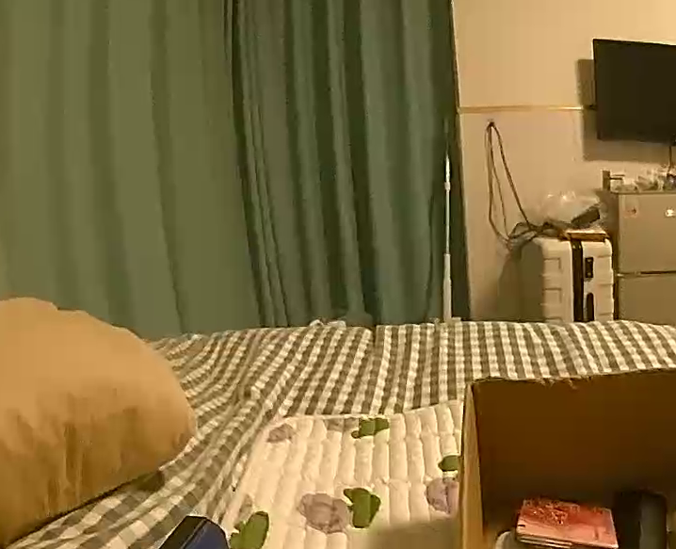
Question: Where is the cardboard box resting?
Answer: The cardboard box is on the bed.

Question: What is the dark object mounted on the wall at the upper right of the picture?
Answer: A flat-screen TV

Question: Quick one: the spot at column 174, row 111 nearer the lens than the spot near column 641, row 526? Reply YES or NO.
Answer: NO.

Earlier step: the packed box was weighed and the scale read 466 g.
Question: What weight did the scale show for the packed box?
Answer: 466 g

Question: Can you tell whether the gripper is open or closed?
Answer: No, the gripper can't be made out clearly

